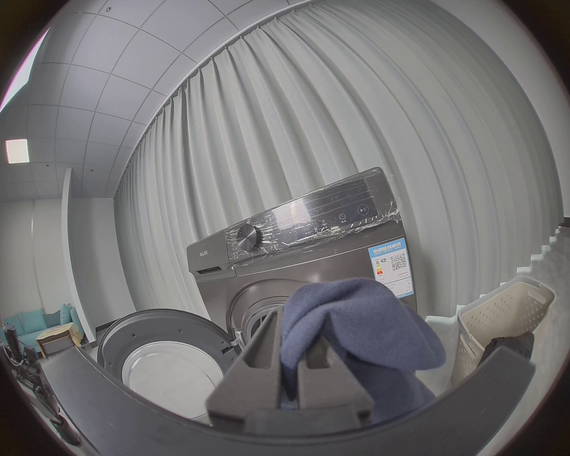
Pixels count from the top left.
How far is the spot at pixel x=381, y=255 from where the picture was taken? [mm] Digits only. 240
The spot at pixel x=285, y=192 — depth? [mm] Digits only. 899
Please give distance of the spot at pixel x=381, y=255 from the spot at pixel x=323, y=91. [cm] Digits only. 106.2
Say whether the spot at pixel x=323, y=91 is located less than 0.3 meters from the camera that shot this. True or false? false
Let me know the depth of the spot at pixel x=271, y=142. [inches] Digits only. 36.8
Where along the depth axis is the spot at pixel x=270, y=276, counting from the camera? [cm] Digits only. 33.4
